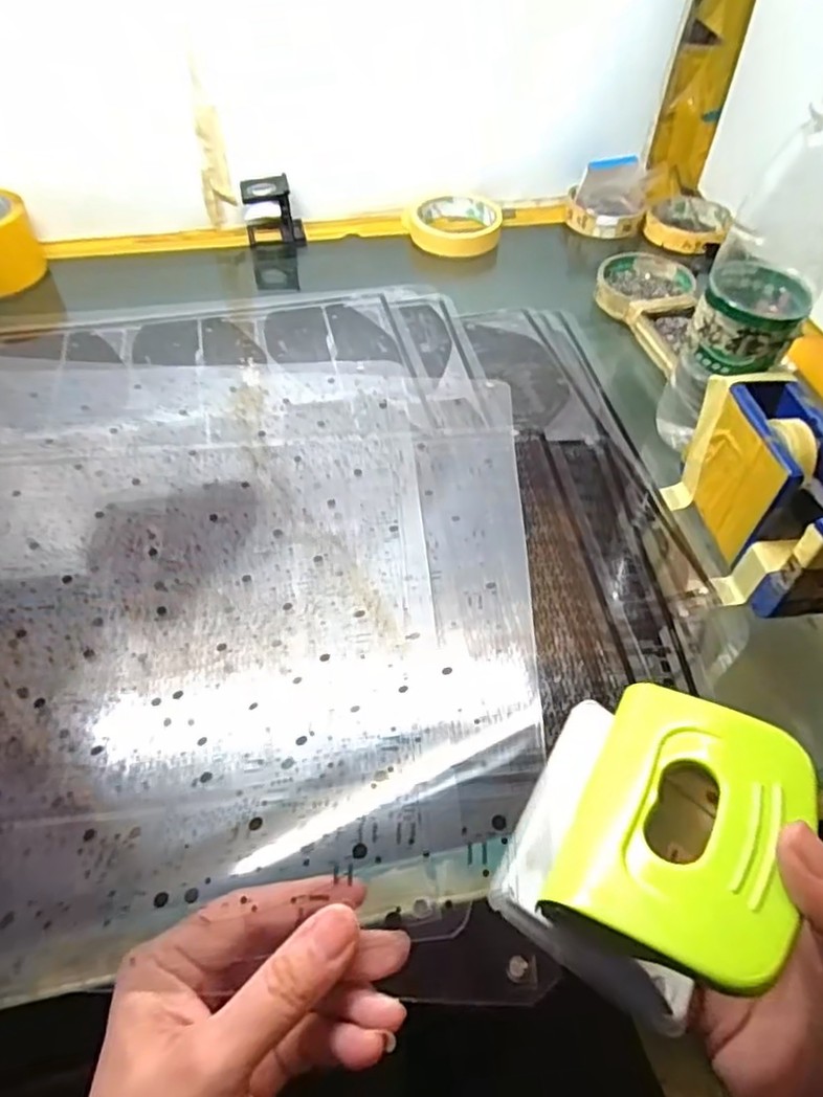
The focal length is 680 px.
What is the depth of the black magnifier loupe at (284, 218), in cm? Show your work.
Endpoints: (283, 173), (297, 247)
Actual size ≈ 7.2 cm
Apparent size = √((297 - 283)² + (247 - 173)²) = 75 px
Distance from the camera = focal length · actual size / apparent size = 680 · 7.2 / 75 = 65.3 cm
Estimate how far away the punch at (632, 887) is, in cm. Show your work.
Endpoints: (741, 712), (607, 999)
Actual size ≈ 11.5 cm
Apparent size = √((741 - 607)² + (999 - 712)²) = 317 px
Distance from the camera = focal length · actual size / apparent size = 680 · 11.5 / 317 = 24.7 cm
